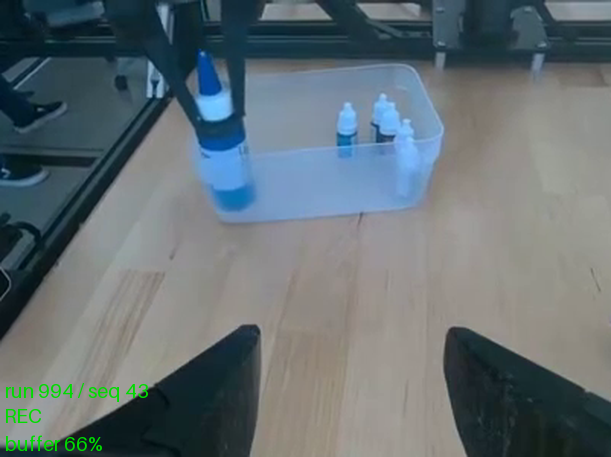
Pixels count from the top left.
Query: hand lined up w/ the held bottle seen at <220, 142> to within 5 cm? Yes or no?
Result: no
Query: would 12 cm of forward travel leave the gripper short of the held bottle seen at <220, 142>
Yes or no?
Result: yes
